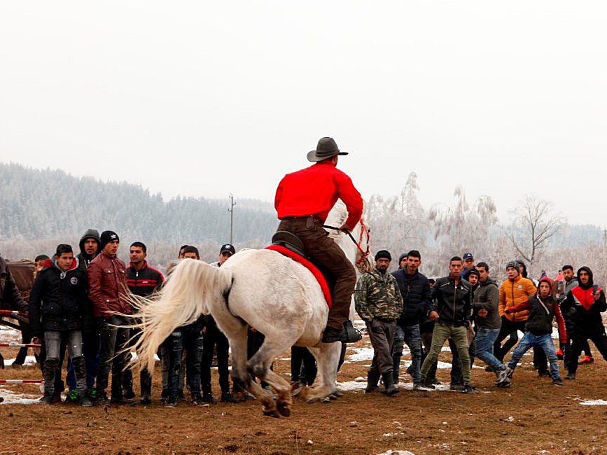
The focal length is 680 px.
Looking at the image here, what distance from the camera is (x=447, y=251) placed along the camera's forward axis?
5931 cm

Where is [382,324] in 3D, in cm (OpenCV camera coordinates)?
(119, 146, 1010)

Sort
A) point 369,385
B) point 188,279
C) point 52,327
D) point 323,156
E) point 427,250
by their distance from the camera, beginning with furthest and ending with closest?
1. point 427,250
2. point 369,385
3. point 52,327
4. point 323,156
5. point 188,279

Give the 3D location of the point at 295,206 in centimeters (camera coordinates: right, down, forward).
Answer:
(-8, -22, 695)

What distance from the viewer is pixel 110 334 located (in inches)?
362

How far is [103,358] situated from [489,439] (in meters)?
5.30

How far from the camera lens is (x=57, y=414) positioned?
8230mm

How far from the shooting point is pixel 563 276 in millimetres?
15297

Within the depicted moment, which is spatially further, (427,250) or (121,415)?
(427,250)

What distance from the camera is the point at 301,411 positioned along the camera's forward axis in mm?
8566

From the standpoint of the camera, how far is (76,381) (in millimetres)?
9228

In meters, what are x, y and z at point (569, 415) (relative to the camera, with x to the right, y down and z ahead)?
(3.33, 2.35, 8.22)

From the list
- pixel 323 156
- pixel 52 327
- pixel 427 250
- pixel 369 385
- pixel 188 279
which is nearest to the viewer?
pixel 188 279

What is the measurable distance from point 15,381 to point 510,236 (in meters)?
56.3

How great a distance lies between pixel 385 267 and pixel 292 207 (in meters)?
3.92

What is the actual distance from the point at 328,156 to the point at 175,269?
209 centimetres

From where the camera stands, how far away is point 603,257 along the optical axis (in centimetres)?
7435

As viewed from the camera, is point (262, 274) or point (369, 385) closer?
point (262, 274)

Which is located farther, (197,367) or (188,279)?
(197,367)

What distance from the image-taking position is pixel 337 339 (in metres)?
6.93

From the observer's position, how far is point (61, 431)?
22.8 ft

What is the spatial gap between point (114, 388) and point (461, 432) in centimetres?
488

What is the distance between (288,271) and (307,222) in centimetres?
63
